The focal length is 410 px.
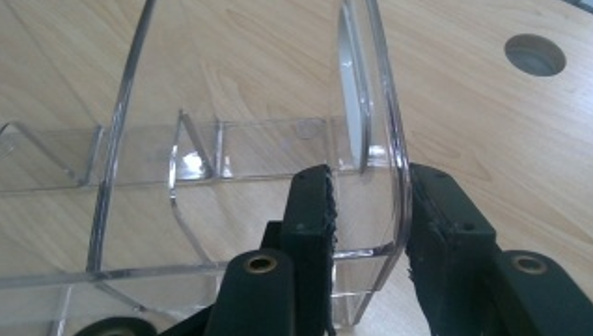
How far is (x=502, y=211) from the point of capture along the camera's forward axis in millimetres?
245

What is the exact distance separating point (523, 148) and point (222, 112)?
214mm

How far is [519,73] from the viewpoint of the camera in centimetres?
30.7

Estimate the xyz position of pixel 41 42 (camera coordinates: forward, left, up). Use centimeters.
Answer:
(34.3, 20.2, 10.0)

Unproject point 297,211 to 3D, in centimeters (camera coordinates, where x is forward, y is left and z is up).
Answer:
(8.5, 0.0, -0.9)

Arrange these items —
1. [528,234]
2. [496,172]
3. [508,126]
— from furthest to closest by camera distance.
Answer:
[508,126], [496,172], [528,234]

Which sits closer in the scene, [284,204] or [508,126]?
[284,204]

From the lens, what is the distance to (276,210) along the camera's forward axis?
0.831ft

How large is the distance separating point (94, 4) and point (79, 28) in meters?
0.031

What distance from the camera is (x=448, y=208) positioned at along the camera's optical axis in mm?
80

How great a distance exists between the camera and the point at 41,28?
0.352 metres

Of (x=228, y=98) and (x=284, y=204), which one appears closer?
(x=284, y=204)

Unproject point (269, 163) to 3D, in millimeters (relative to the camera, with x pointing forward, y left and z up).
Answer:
(272, 17, 3)

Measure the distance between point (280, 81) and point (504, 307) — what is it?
267mm

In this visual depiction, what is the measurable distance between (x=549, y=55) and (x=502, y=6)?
2.49 inches

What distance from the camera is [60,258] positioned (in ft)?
0.798

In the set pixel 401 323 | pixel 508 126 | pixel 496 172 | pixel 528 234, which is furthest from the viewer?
pixel 508 126

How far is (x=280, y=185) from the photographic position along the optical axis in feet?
0.862

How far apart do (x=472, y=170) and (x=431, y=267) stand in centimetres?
20.5

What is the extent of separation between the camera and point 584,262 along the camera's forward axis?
8.88 inches

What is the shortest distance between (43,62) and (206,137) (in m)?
0.151

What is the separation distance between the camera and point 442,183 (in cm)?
9.0

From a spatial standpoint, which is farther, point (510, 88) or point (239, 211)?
point (510, 88)
